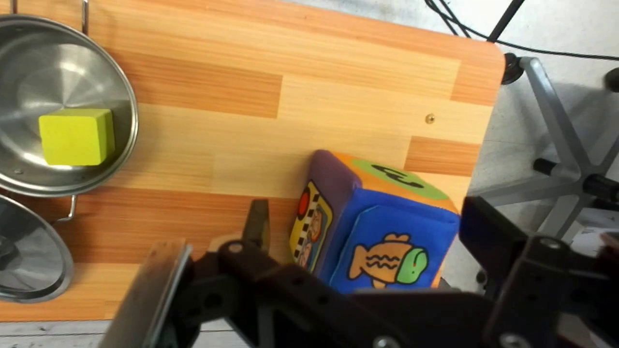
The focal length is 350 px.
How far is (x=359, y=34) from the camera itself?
254 millimetres

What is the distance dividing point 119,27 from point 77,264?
173 mm

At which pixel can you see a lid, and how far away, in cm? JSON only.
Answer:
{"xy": [34, 255], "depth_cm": 23.4}

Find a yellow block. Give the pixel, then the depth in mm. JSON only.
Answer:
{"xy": [72, 138], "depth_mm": 206}

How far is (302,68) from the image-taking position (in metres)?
0.25

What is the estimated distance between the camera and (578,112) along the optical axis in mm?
1072

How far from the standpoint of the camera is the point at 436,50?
0.885ft

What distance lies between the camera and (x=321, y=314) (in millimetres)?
78

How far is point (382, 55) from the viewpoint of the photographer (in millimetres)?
262

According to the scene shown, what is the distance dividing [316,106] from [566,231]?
1145 millimetres

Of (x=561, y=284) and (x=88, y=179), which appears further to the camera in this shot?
(x=88, y=179)

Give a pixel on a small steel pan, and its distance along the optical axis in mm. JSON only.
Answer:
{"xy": [130, 111], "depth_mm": 234}

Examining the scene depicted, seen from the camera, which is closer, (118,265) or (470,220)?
(470,220)

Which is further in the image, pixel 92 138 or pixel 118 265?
pixel 118 265

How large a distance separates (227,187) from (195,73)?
3.36 inches

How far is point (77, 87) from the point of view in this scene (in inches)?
8.97

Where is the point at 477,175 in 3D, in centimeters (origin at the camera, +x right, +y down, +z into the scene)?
(50.3, 0.2, 105.9)

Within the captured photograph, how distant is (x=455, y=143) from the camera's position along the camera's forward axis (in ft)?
0.98

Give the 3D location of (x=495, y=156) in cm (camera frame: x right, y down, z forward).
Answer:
(55.4, -5.2, 105.4)

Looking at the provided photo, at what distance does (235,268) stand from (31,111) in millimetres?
205
